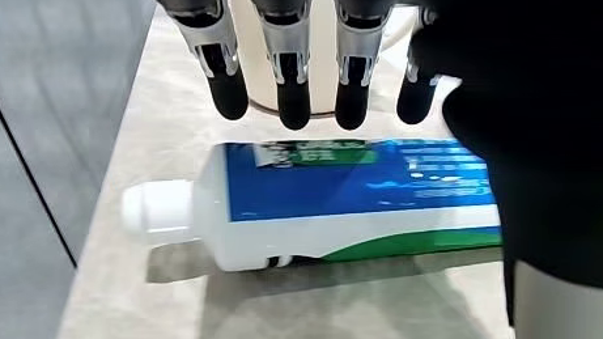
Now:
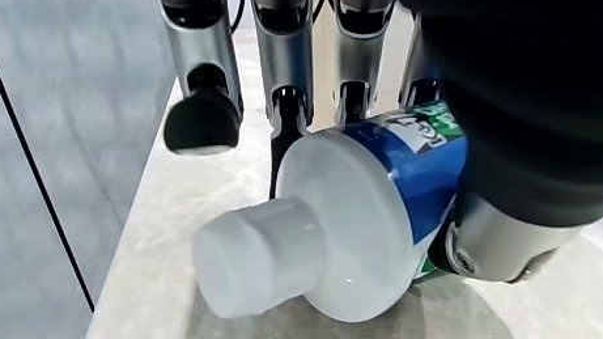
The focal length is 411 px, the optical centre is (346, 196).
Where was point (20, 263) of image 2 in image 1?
[4, 230]
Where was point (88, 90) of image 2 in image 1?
[59, 61]
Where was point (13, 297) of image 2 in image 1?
[0, 263]
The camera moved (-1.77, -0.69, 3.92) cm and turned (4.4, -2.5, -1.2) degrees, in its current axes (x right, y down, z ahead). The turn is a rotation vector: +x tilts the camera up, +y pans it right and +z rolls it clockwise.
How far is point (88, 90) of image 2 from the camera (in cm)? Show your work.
In image 1: (59, 61)
Lens distortion: small
Without the rotation = (59, 61) rotated by (-4.4, 2.5, 1.2) degrees = (93, 93)
Disparity in x = 93 - 88 = 5 px, too small to triangulate
Depth by eye ~ 45.8 cm
